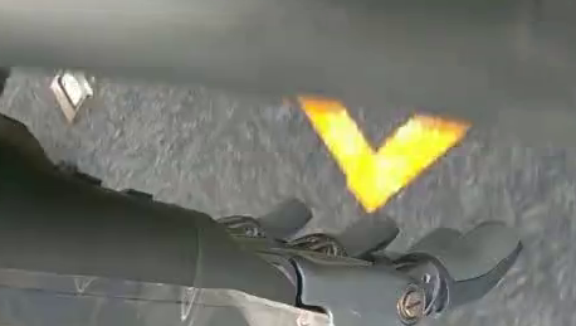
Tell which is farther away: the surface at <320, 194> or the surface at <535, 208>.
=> the surface at <320, 194>
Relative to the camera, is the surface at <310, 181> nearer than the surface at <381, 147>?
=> nope
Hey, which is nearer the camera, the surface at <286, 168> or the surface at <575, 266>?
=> the surface at <575, 266>
